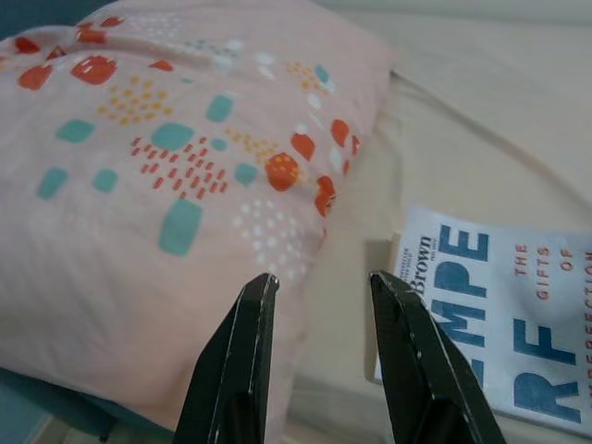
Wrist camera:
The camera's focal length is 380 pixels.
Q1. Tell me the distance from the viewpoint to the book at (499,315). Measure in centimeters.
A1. Depth: 29 centimeters.

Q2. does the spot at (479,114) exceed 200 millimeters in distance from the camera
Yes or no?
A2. yes

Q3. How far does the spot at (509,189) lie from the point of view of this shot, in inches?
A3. Looks like 17 inches.

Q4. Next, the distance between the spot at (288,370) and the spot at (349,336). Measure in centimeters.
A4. The distance is about 7 centimeters.

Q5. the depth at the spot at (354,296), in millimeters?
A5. 338 millimeters, roughly.

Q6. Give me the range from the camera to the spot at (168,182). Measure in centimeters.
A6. Looks like 26 centimeters.

